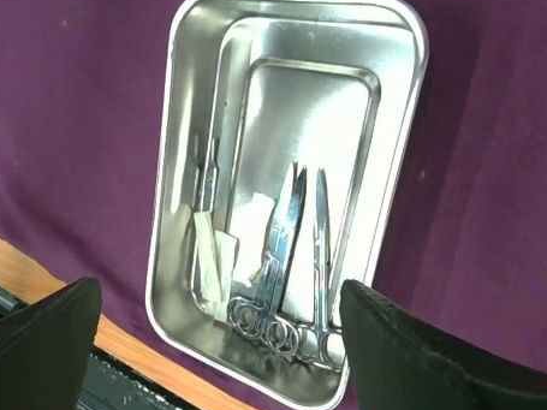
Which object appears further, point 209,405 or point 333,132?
point 209,405

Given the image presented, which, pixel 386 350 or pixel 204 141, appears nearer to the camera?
pixel 386 350

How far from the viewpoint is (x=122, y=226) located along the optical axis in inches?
15.90

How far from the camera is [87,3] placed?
0.386 metres

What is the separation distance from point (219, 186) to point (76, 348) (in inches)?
9.03

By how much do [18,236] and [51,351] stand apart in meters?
0.430

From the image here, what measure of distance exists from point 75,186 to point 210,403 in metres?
0.232

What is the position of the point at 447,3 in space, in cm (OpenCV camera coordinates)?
(9.1, -10.6, 25.9)

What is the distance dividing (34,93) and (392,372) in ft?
1.460

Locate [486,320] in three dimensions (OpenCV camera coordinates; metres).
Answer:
(0.120, 0.066, 0.269)

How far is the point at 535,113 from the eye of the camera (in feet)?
0.808

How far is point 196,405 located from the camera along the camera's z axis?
1.297ft

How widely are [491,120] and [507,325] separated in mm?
112

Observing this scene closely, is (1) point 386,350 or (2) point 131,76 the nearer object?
(1) point 386,350

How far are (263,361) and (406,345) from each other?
10.11 inches

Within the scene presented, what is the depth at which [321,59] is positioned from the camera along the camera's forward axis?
296 mm

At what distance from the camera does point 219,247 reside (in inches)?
13.84

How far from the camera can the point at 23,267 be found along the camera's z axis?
1.635 ft

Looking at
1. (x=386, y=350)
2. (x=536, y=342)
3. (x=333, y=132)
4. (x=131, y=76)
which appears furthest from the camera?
(x=131, y=76)

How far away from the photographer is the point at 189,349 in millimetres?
328

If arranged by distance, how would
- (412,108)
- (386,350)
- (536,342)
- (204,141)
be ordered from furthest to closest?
(204,141)
(536,342)
(412,108)
(386,350)

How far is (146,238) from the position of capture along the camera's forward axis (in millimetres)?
392

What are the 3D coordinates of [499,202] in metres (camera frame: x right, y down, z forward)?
(0.120, -0.001, 0.259)
